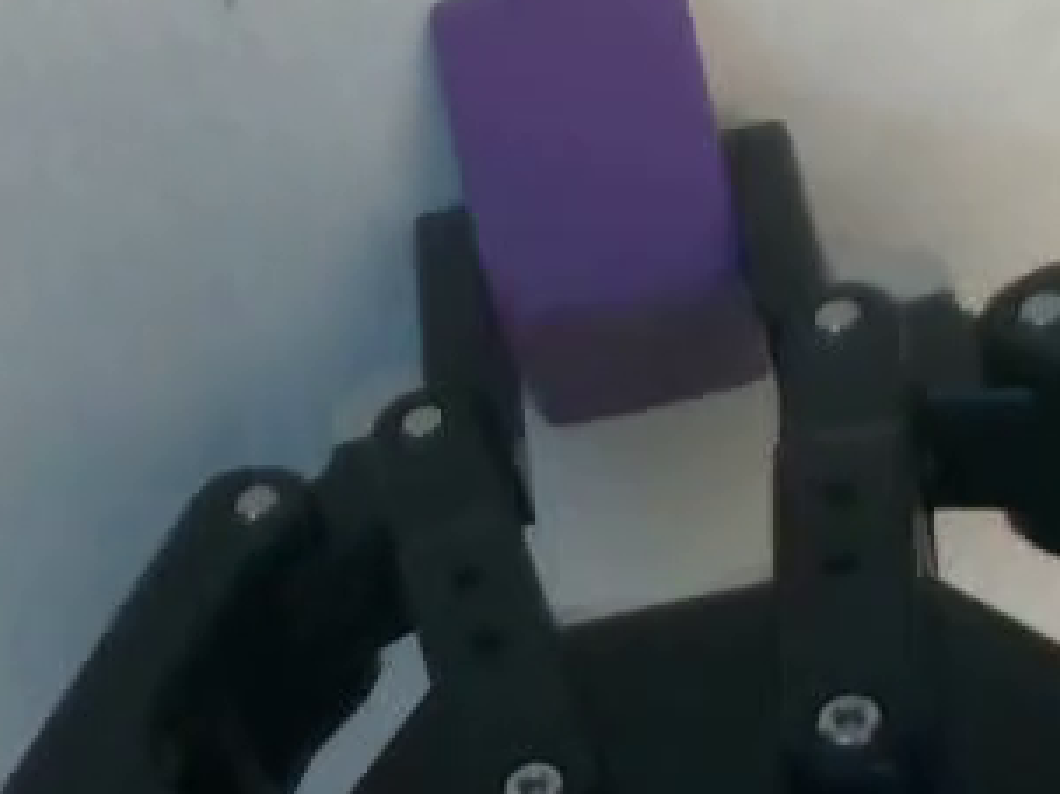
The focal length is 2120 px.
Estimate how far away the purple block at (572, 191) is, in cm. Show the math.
Actual size ≈ 2.7 cm
Opposite edges: (475, 214), (720, 157)
Apparent size = √((720 − 475)² + (214 − 157)²) = 252 px
Depth = focal length × actual size ÷ apparent size = 2120 × 2.7 ÷ 252 = 22.7 cm
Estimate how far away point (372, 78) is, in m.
0.251
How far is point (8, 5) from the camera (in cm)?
25.0
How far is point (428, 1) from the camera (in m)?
0.245
